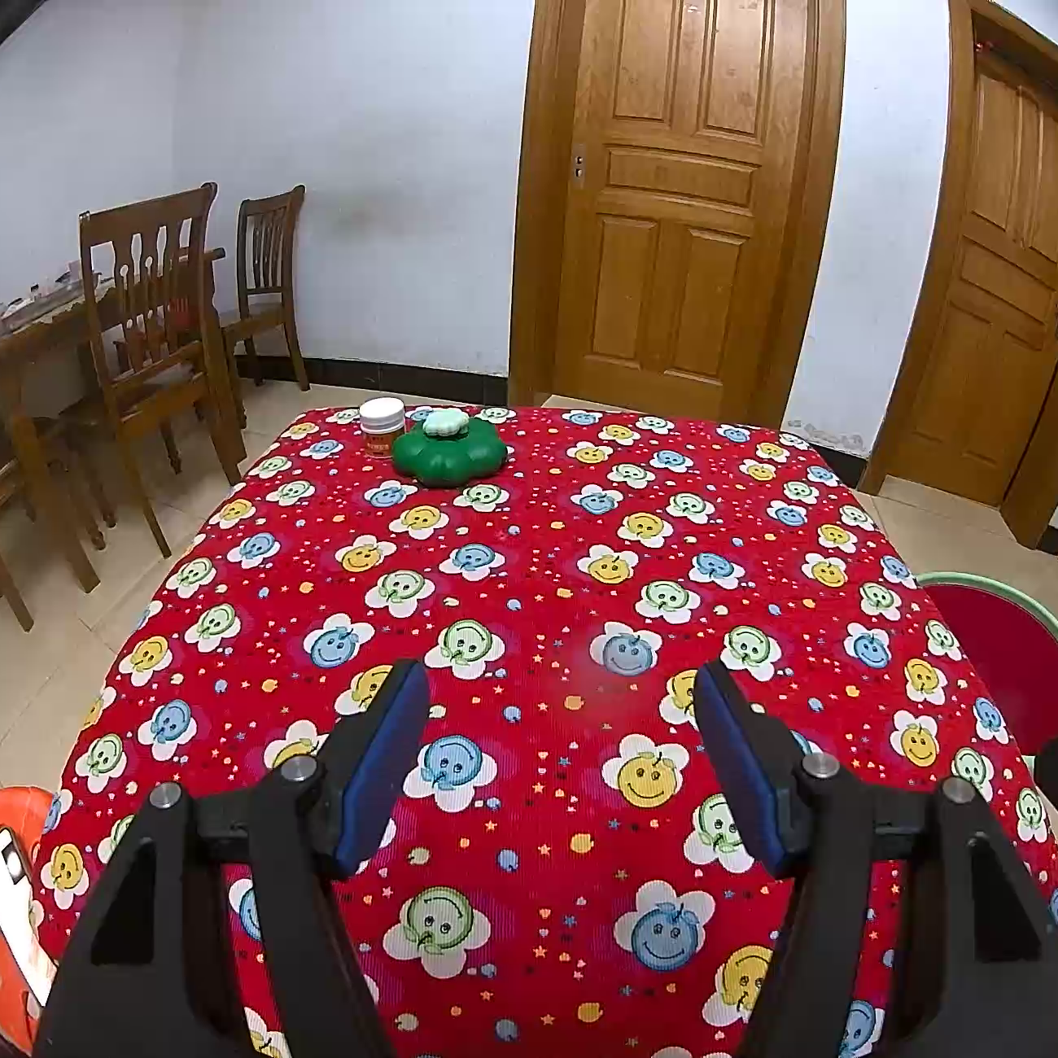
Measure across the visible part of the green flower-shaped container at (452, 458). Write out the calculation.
True size ~ 9.2 cm
Edges: (393, 460), (506, 447)
Size in the image = sqrt((506 - 393)**2 + (460 - 447)**2) = 114 px
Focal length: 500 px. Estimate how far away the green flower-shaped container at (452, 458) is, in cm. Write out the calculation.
Distance = focal length * true size / size in the image = 500 * 9.2 / 114 = 40.4 cm
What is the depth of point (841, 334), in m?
1.32
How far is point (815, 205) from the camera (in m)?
1.11
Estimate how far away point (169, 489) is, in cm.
130.2
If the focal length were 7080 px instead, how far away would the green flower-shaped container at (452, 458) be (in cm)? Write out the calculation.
Distance = focal length * true size / size in the image = 7080 * 9.2 / 114 = 571.4 cm
